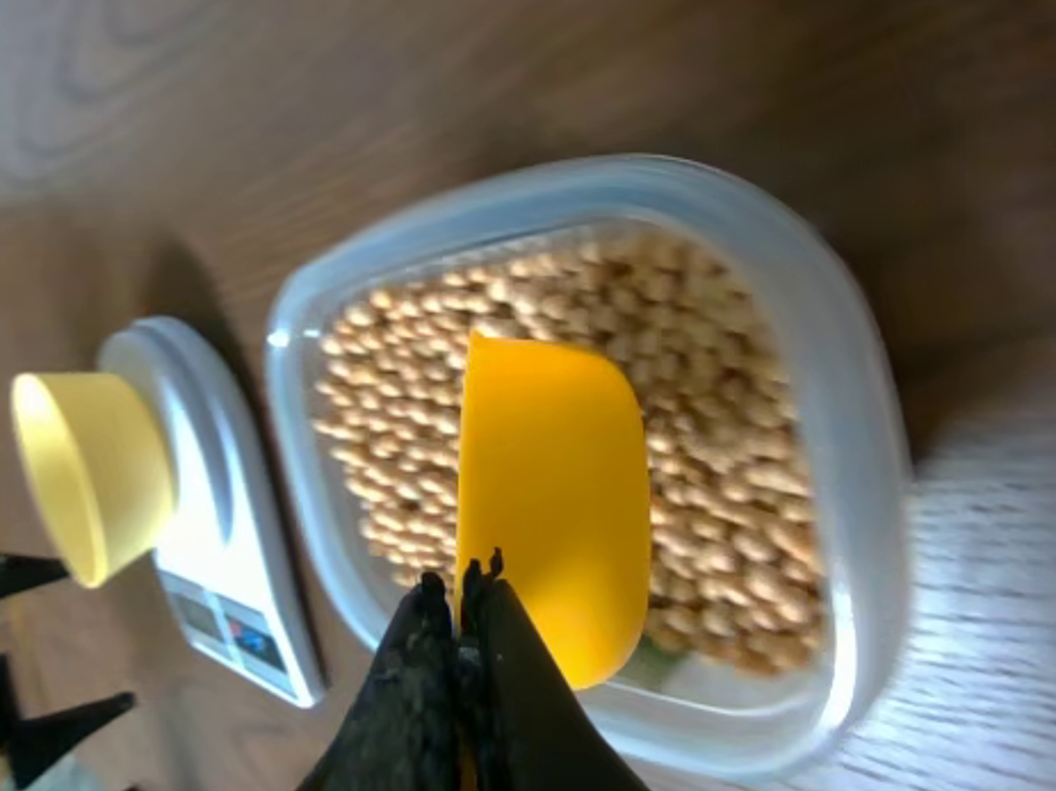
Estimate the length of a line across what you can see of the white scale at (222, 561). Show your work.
Physical span ≈ 22.3 cm
Edge pixels: (155, 318), (258, 682)
Apparent span = √((258 − 155)² + (682 − 318)²) = 378 px
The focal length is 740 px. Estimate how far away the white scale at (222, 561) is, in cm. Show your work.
Distance = focal length × physical span / apparent span = 740 × 22.3 / 378 = 43.7 cm
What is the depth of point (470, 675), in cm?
7.3
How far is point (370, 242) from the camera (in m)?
0.19
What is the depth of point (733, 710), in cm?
14.4
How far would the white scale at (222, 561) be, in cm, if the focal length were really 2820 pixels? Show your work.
Distance = focal length × physical span / apparent span = 2820 × 22.3 / 378 = 166.4 cm
